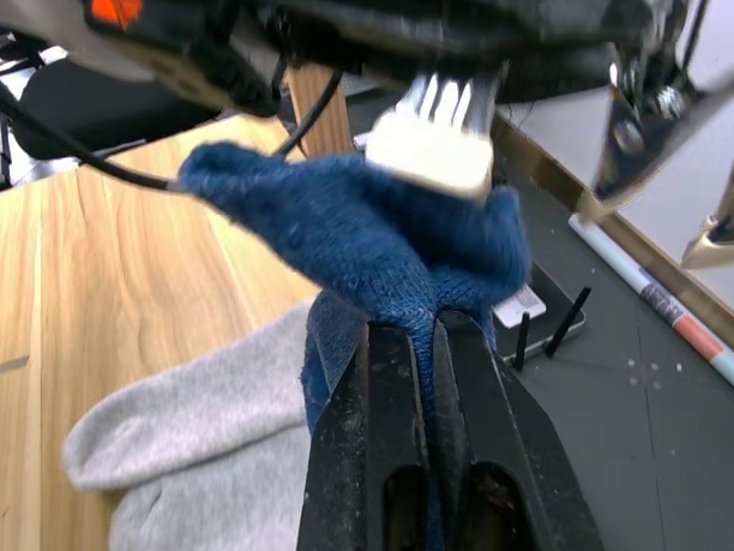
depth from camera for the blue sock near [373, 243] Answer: Approx. 3.5 inches
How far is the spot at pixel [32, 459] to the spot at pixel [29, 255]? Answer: Approx. 7.7 inches
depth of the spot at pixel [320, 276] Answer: Approx. 3.6 inches
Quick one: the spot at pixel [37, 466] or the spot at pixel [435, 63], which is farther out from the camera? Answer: The spot at pixel [37, 466]
